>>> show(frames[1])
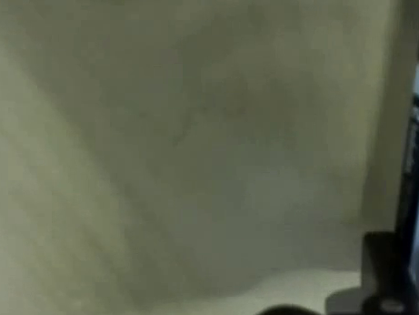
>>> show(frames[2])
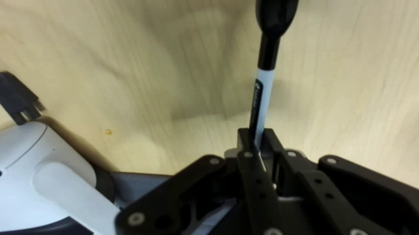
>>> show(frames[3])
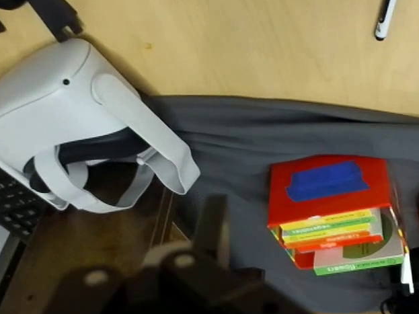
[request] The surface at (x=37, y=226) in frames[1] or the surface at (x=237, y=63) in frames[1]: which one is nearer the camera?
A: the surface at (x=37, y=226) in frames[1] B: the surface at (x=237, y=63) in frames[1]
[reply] B
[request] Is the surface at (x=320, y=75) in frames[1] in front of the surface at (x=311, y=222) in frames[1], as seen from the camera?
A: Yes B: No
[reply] A
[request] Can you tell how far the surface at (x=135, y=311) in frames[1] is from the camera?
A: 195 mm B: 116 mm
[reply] A
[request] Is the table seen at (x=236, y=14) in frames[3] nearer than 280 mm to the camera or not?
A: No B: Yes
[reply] A
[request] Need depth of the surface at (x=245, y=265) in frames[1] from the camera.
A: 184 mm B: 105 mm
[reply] A
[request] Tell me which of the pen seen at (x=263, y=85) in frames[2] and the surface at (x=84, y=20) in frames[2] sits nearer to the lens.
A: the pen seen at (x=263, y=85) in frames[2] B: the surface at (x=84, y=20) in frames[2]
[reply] A
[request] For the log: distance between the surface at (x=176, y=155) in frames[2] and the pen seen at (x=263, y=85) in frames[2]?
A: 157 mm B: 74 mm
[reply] A
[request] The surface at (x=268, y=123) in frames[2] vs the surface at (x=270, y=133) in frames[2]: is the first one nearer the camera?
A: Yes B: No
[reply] B
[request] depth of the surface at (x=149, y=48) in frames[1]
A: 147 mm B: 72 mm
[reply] A
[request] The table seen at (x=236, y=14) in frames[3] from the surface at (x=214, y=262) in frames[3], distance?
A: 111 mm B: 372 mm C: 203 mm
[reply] B
